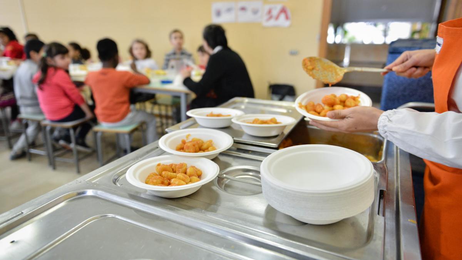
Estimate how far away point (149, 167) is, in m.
0.92
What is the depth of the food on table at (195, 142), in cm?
113.1
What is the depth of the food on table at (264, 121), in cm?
134.7
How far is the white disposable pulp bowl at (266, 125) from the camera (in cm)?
128.2
